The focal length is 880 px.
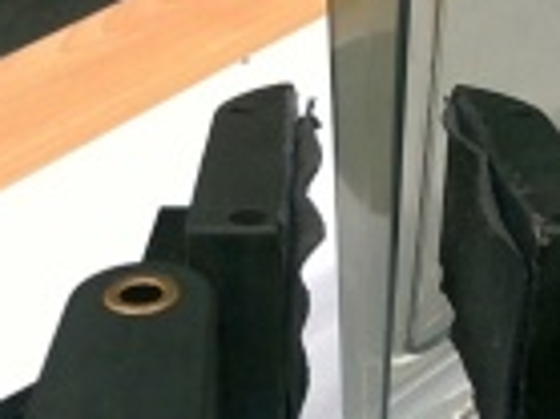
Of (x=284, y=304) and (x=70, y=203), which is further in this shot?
(x=70, y=203)

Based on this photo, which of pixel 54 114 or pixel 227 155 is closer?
pixel 227 155

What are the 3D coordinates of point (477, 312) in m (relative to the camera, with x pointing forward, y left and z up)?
(0.090, -0.021, -0.011)

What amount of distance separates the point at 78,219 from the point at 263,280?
0.190m

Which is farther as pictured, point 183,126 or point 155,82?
point 155,82

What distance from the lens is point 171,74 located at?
0.340 m

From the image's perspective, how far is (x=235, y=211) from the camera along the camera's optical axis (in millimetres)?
84

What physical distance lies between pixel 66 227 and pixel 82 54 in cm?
11.9

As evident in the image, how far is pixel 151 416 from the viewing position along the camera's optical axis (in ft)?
0.202

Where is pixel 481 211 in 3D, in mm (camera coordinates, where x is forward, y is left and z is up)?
(87, -20, 0)

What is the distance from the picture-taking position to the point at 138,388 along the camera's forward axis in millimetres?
64

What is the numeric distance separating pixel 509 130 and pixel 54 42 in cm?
30.3

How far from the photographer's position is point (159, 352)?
2.67 inches

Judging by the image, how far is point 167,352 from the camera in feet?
0.222

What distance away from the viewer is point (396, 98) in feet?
0.331

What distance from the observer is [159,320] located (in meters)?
0.072

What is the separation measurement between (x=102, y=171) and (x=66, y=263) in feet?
0.121

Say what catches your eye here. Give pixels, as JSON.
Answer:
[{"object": "lid wall", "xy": [384, 118]}]
